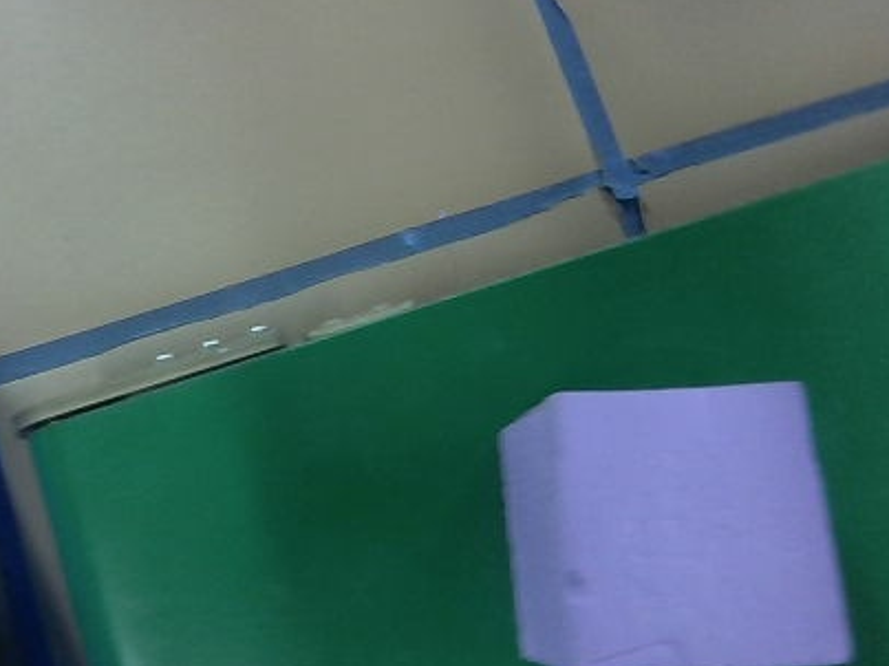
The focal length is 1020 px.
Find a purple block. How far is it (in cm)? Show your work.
Pixel: (673, 543)
Opposite edges: (511, 541), (828, 520)
Span in pixels = sqrt((828 - 511)^2 + (541 - 520)^2) = 318 px
Physical span: about 7.5 cm
Distance = focal length * physical span / span in pixels = 1020 * 7.5 / 318 = 24.1 cm
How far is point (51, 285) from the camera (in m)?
0.367
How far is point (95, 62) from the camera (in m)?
0.382
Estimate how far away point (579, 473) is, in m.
0.241
